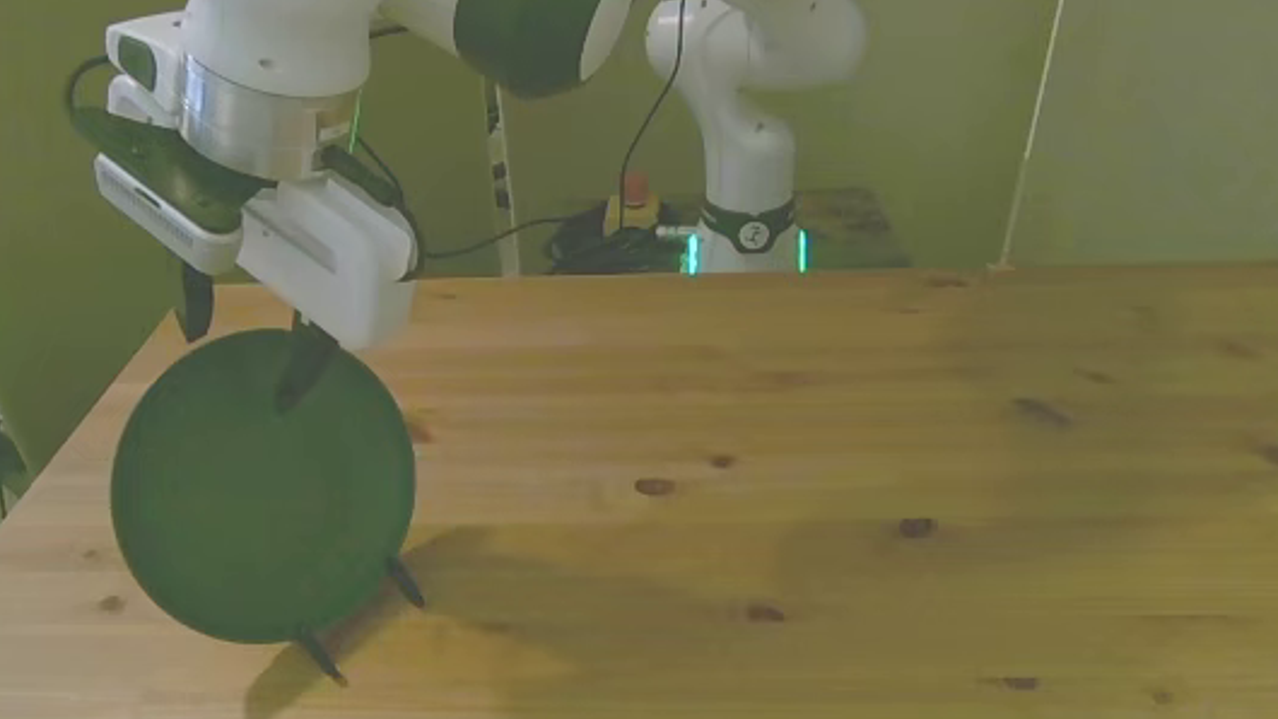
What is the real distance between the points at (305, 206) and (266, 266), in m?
0.056
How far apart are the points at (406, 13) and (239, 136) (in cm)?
10.3
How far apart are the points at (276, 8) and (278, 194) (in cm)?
10.2
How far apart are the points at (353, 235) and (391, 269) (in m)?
0.026
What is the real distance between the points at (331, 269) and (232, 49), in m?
0.113
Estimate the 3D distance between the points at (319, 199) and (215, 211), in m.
0.082
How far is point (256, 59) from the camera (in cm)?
41.6
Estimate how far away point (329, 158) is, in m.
0.461
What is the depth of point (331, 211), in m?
0.459
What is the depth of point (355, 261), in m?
0.463
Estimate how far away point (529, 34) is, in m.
0.441
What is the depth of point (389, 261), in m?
0.469
